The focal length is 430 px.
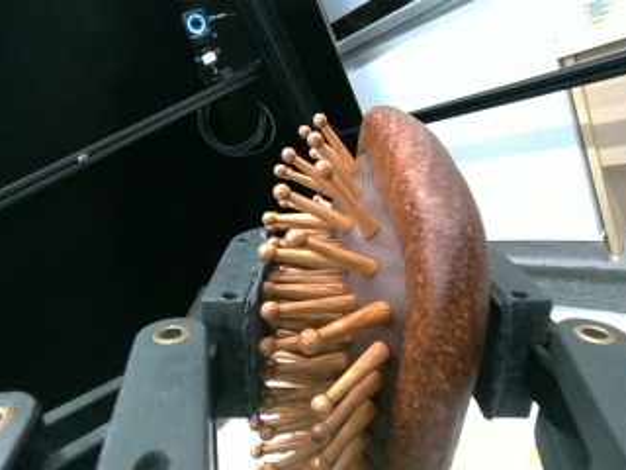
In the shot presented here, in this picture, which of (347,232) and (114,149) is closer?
(347,232)

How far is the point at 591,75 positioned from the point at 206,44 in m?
1.065

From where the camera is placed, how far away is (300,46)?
1389mm

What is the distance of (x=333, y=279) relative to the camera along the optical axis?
9.5cm

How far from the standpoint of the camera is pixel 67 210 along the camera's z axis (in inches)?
45.09

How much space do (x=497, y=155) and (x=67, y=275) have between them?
4.459 feet

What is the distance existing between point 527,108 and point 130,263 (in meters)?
1.275

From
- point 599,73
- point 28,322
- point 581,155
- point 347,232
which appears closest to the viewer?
point 347,232

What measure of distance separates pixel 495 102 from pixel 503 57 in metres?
0.304

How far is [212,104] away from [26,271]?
2.435ft

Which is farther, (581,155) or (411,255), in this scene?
(581,155)

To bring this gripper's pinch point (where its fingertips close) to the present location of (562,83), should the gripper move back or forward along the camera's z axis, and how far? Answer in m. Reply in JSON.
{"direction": "forward", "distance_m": 0.788}

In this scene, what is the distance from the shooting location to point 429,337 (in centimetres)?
6.5

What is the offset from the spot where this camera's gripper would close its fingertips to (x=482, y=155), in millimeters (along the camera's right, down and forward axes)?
(569, -278, 1332)

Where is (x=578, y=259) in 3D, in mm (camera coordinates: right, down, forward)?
(900, 83, 1426)

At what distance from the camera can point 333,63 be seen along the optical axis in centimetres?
136.5

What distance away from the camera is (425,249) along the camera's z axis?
0.223 feet

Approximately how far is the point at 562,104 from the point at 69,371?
62.05 inches

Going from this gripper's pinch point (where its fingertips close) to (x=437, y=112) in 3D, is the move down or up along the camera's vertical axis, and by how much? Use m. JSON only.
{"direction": "up", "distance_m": 0.333}

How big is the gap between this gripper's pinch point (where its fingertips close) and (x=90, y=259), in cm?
125.2

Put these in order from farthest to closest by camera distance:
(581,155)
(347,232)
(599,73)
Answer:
(581,155) > (599,73) > (347,232)

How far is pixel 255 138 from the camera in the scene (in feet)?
4.935

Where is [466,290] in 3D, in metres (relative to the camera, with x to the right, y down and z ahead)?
(0.024, 0.009, 0.065)

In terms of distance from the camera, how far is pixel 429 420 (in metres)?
0.066

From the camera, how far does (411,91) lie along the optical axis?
147.1 centimetres

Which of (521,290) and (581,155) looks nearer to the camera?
(521,290)

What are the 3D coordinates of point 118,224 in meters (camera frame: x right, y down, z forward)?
(-0.563, -0.031, 1.234)
